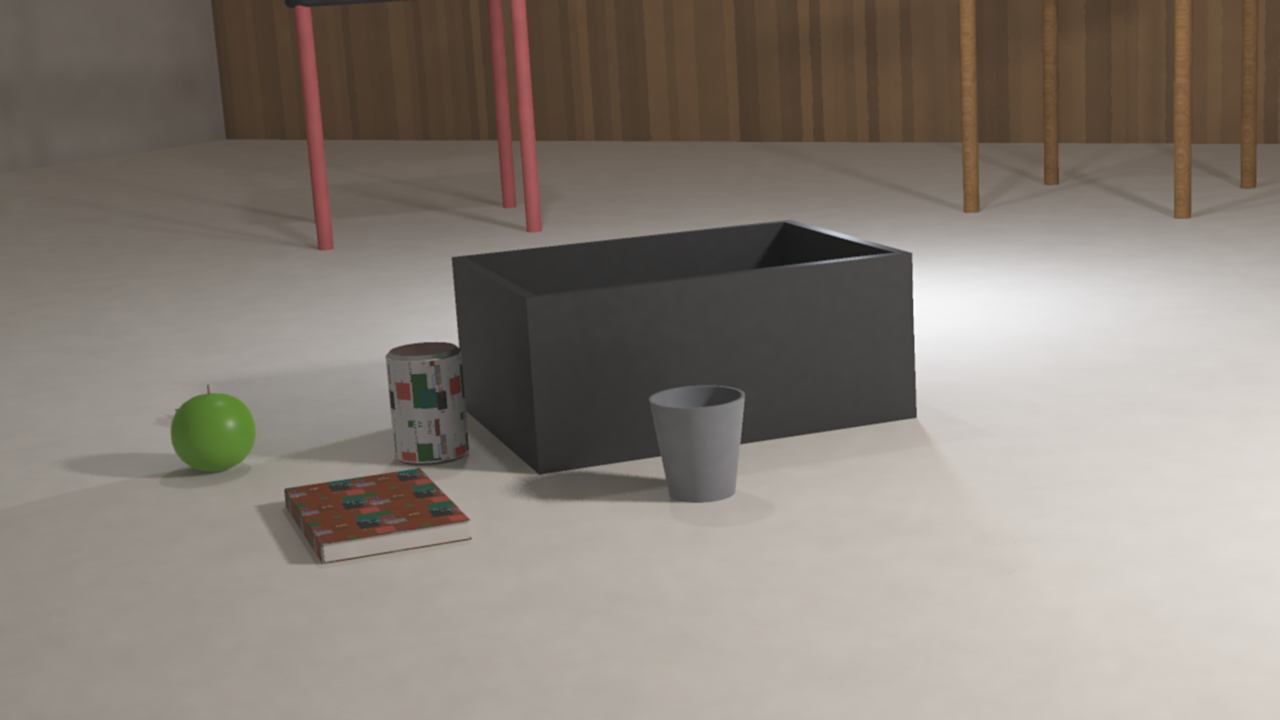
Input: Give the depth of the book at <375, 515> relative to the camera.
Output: 5.1 feet
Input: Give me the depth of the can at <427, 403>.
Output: 5.7 feet
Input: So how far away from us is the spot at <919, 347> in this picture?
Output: 7.1 feet
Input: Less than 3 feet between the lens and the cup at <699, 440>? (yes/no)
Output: No
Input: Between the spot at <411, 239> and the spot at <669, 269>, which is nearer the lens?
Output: The spot at <669, 269>
